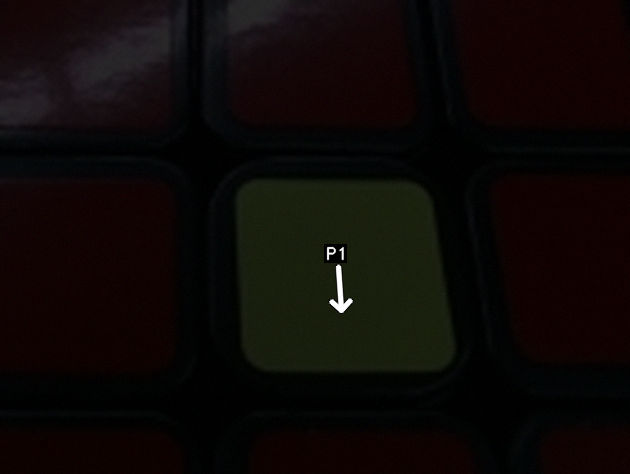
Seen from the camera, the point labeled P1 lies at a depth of 0.07 metres.
